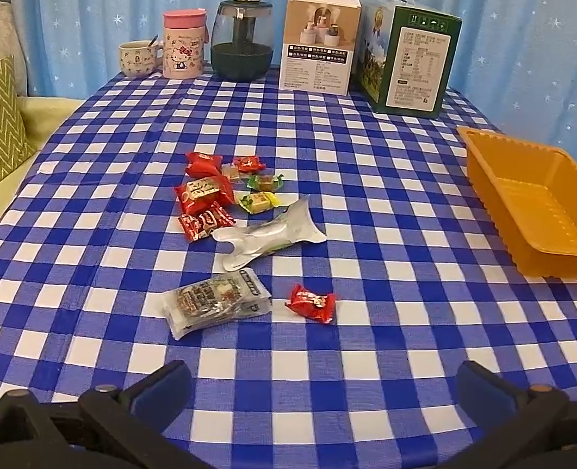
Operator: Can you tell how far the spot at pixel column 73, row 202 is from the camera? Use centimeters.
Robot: Somewhere near 43.3 centimeters.
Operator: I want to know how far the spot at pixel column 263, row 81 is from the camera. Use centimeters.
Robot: Somewhere near 77.6 centimeters.
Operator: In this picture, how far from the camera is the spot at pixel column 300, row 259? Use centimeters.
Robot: 39.0 centimeters.
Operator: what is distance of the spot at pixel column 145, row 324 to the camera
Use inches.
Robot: Roughly 12.4 inches from the viewpoint.
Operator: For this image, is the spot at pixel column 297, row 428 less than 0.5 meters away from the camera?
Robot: yep
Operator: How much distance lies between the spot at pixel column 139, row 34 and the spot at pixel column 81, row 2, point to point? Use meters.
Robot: Close to 0.272 meters.
